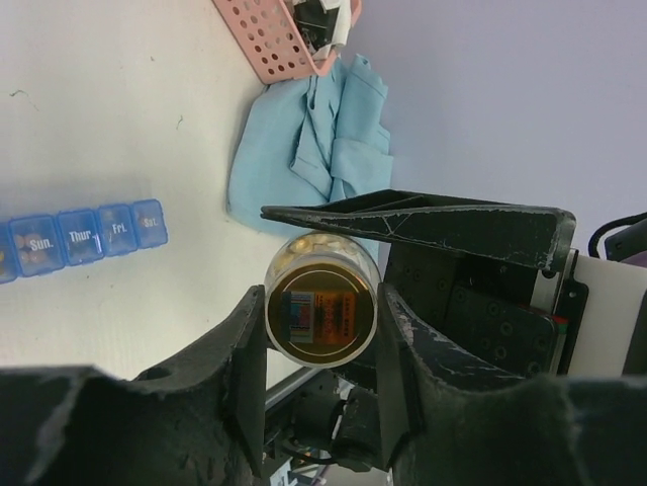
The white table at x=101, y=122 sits 0.318 m from the camera.
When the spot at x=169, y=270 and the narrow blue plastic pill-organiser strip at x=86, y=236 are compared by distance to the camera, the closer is the narrow blue plastic pill-organiser strip at x=86, y=236.
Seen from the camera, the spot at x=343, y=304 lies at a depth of 0.133 m.
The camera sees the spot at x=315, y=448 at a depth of 0.469 m.
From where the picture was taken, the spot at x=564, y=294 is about 0.147 m away.
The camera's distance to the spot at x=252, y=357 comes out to 0.082 m.
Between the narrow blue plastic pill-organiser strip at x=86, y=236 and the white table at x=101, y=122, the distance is 0.101 m.
